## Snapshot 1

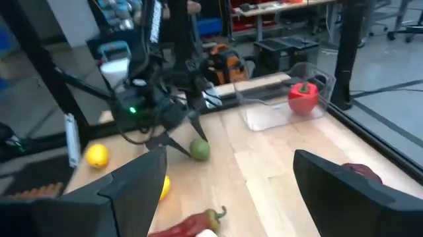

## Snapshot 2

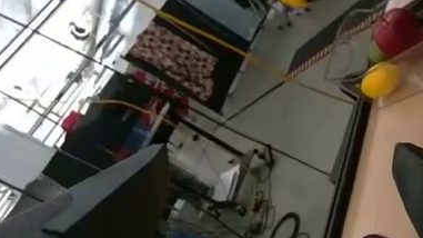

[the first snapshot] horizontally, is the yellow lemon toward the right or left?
left
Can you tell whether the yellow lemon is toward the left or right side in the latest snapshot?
right
